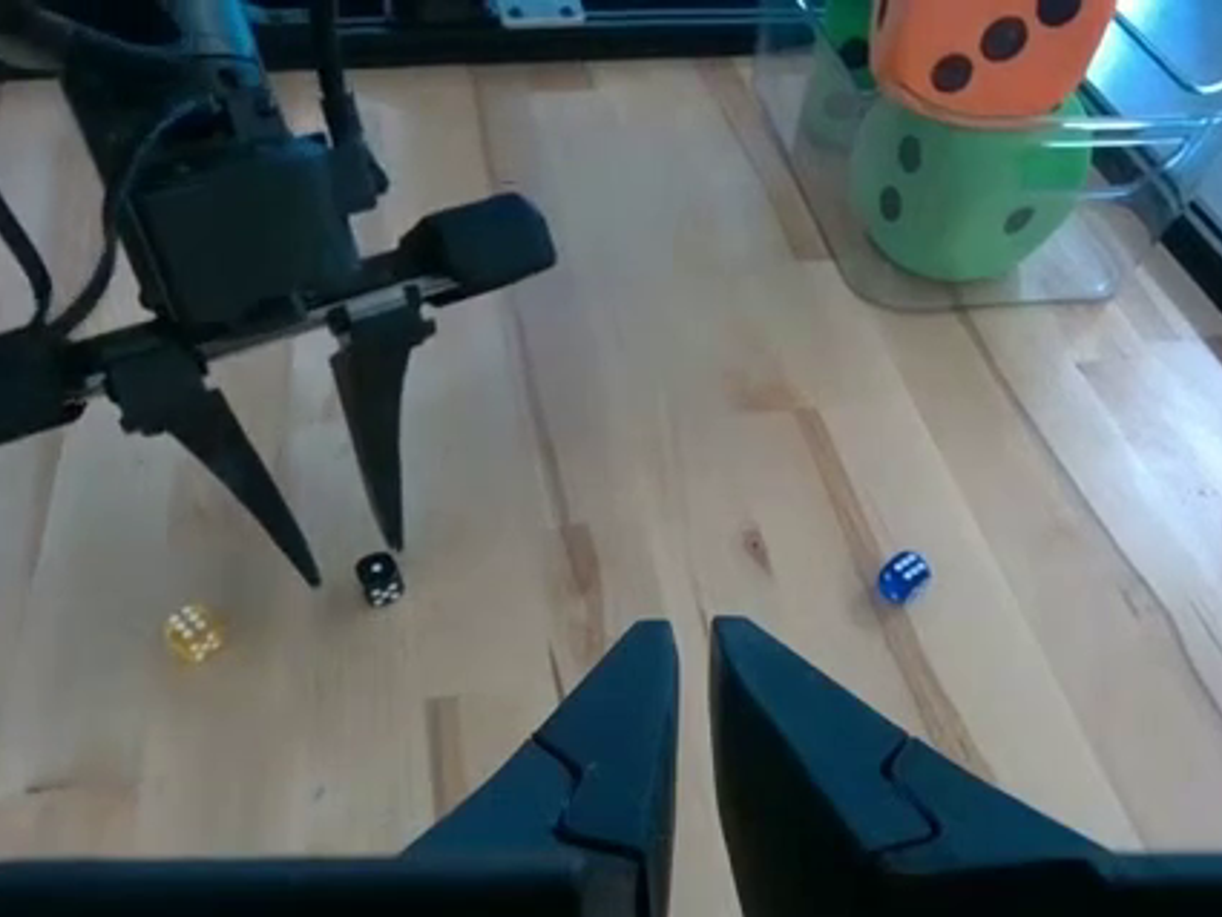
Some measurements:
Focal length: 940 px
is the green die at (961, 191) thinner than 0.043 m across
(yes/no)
no

